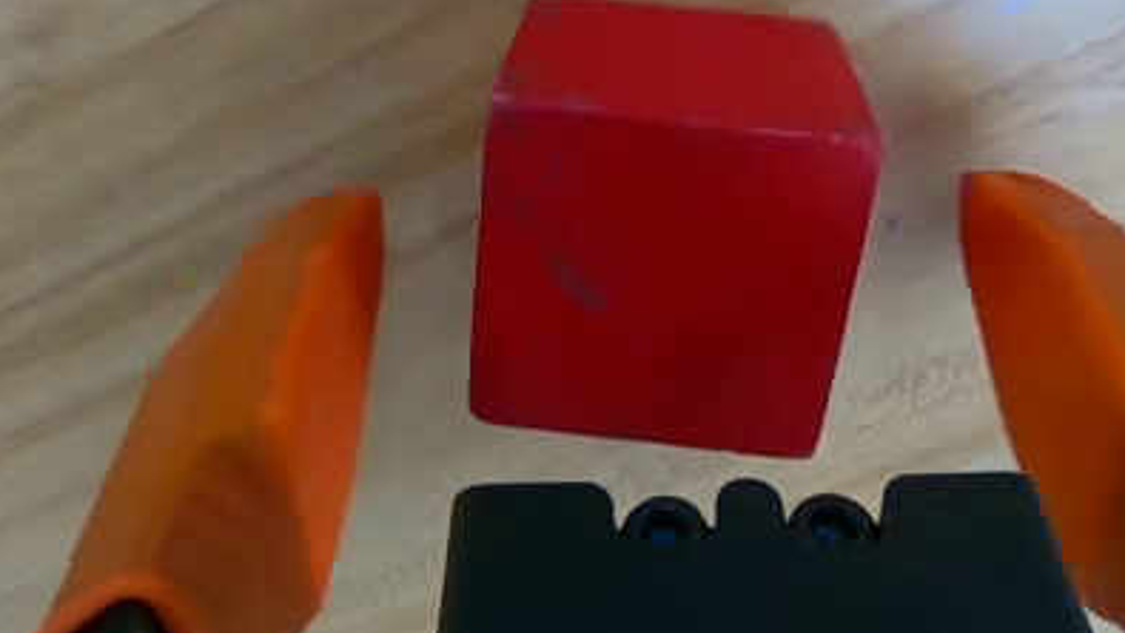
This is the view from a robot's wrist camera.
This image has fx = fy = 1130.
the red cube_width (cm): 3.9
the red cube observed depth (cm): 11.5
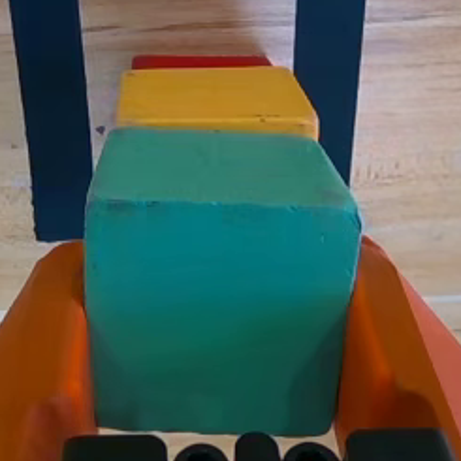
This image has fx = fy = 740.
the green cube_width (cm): 4.0
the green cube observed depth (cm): 11.3
